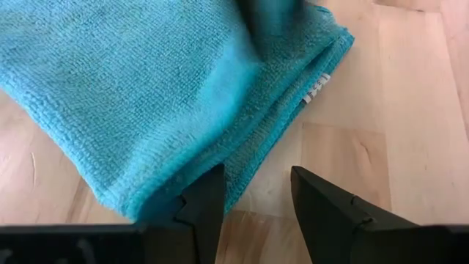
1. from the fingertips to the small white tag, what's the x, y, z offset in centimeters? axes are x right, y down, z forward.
(3.5, -4.8, 1.2)
